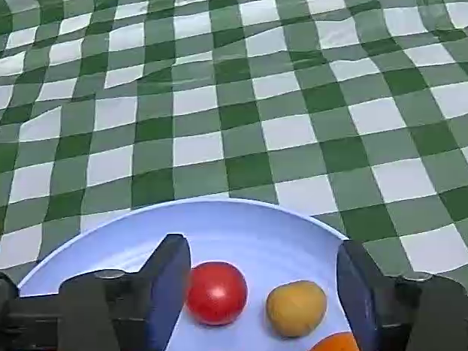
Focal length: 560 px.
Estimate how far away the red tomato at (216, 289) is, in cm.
27.1
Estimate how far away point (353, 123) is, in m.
0.378
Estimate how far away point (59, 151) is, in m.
0.394
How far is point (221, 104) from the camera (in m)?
0.413
